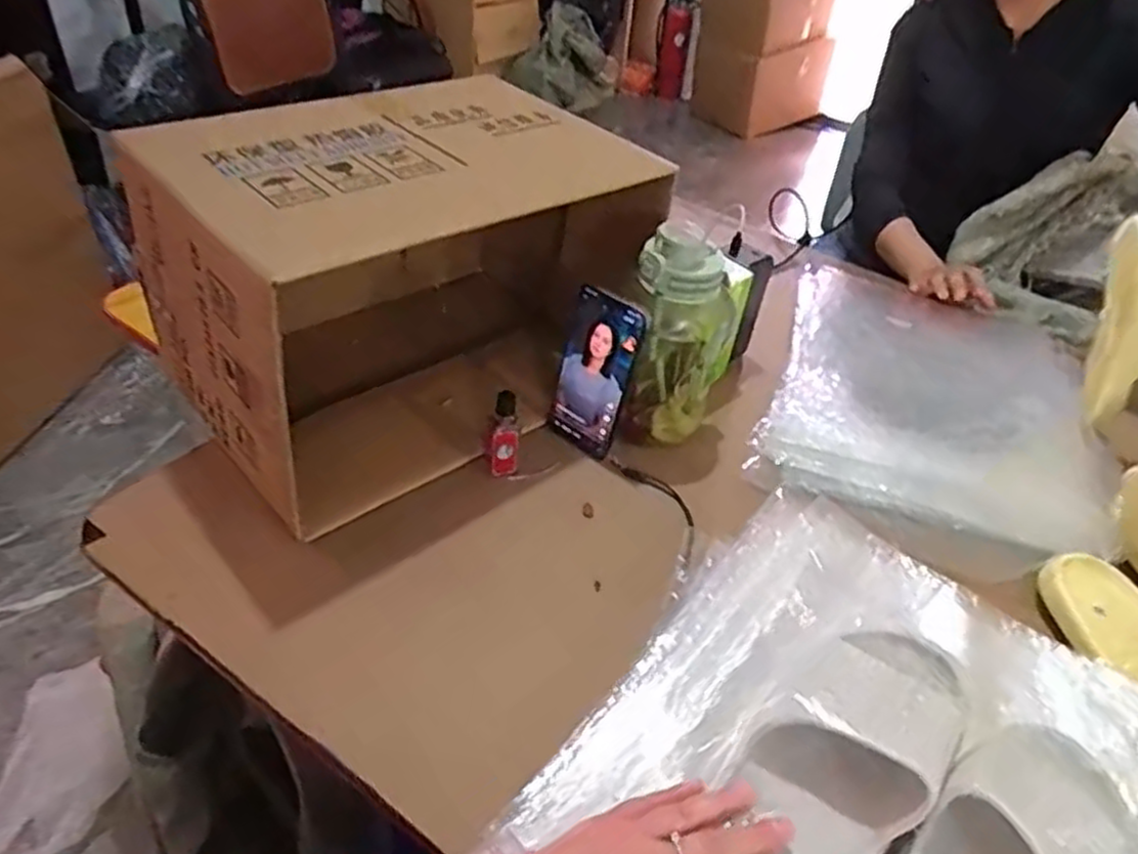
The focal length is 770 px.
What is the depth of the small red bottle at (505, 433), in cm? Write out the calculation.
Edges: (507, 389), (500, 477)
Physical size ≈ 8.0 cm
Apparent size = √((507 − 500)² + (477 − 389)²) = 88 px
Depth = focal length × physical size ÷ apparent size = 770 × 8.0 ÷ 88 = 70.0 cm
